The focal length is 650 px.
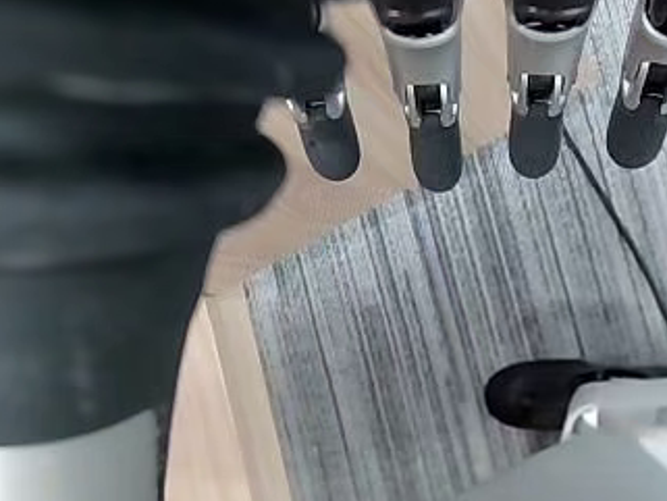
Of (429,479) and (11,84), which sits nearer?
(11,84)

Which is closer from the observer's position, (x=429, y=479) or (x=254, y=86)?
(x=254, y=86)

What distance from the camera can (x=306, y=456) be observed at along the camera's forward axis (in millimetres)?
690

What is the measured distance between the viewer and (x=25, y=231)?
0.172ft

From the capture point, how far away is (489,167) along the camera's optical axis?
0.639 meters

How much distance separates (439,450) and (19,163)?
0.628 m

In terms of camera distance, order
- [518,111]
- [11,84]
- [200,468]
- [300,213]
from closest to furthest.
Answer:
1. [11,84]
2. [518,111]
3. [300,213]
4. [200,468]

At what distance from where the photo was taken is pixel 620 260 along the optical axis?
58.0 centimetres

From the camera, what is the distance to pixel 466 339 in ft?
2.073

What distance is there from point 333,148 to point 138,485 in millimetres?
108

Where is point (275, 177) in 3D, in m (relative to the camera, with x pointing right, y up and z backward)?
(-0.006, 0.008, -0.073)

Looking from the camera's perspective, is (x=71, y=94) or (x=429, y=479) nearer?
(x=71, y=94)

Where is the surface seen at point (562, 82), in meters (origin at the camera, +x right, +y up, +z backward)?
(0.057, 0.041, -0.162)

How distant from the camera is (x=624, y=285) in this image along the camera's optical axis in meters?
0.576

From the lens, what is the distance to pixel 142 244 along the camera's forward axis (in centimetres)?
5.9

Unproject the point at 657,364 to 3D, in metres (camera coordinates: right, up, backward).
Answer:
(0.292, -0.102, -0.557)

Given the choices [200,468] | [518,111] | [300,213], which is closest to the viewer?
[518,111]

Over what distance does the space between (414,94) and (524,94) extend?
30 millimetres

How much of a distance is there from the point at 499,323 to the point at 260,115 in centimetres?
58.4

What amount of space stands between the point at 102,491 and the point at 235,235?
1.628 ft

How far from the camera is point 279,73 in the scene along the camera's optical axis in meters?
0.064

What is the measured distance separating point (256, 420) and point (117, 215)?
64.8 cm

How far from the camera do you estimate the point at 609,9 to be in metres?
0.605
